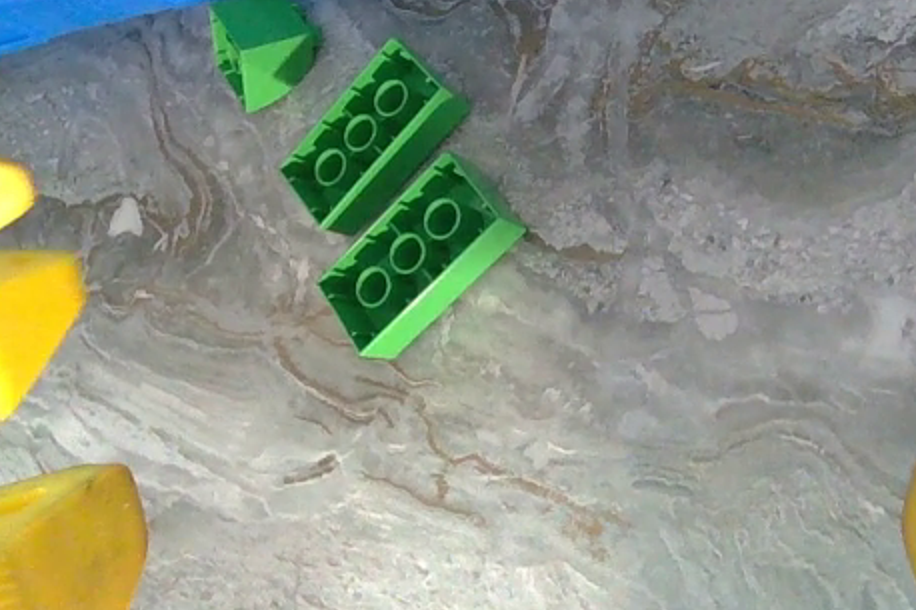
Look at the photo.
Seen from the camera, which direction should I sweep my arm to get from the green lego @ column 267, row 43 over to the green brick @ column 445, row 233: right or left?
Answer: Right.
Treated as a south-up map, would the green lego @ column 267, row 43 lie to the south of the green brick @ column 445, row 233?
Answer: Yes.
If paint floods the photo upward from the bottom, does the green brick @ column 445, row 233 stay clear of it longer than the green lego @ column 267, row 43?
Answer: No.
